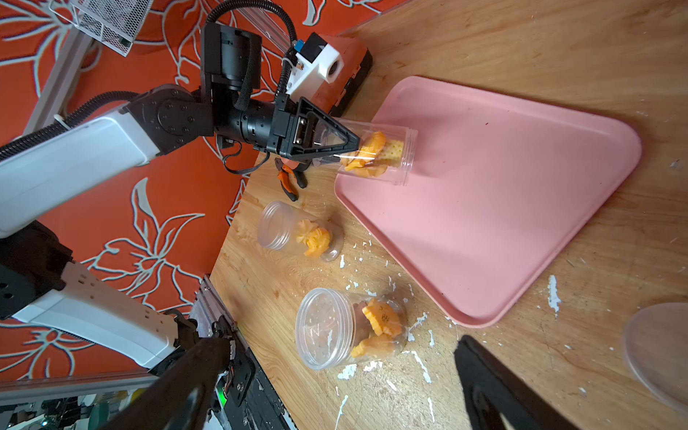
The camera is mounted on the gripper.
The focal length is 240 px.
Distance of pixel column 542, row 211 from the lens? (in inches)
Depth: 9.5 inches.
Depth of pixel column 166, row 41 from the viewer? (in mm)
It's 586 millimetres away.
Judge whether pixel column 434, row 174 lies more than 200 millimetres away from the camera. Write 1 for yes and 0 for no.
1
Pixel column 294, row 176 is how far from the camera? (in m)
Its depth is about 0.565 metres.
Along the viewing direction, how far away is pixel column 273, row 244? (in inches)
Roughly 12.9 inches.
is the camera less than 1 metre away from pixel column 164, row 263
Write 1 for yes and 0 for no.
1
